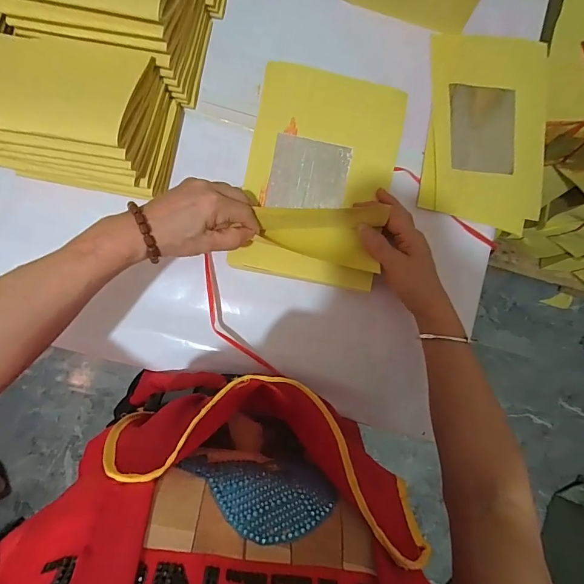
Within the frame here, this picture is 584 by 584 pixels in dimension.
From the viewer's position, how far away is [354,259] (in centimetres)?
40.0

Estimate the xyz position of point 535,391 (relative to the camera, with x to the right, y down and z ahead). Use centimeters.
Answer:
(91.2, 37.3, 142.3)

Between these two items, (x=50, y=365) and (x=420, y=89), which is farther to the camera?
(x=50, y=365)

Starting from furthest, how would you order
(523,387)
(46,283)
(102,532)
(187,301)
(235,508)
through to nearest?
(523,387) → (187,301) → (46,283) → (235,508) → (102,532)

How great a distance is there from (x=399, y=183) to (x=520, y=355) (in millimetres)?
1251

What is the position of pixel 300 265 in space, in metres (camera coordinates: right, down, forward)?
(0.010, -0.030, 0.418)

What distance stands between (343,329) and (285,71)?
29.7cm

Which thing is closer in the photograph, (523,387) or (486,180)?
(486,180)

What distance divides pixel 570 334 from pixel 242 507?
1.616 m

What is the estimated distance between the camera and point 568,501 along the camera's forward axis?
52.25 inches

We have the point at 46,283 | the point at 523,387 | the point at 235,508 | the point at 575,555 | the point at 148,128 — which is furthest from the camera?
the point at 523,387

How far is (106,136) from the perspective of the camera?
1.112 feet

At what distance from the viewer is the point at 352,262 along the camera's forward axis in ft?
1.314

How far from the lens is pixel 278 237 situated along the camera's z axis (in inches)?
16.34

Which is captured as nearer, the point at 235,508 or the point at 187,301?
the point at 235,508

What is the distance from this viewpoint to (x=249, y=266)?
41.2 centimetres

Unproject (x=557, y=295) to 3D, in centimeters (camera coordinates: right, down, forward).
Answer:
(98.9, 1.2, 141.3)

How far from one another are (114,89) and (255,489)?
358mm

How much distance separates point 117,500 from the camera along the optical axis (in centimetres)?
18.4

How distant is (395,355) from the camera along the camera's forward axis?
0.449 m

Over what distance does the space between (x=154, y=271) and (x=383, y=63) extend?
1.286ft

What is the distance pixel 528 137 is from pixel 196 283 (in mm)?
457

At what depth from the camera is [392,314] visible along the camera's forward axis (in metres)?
0.451
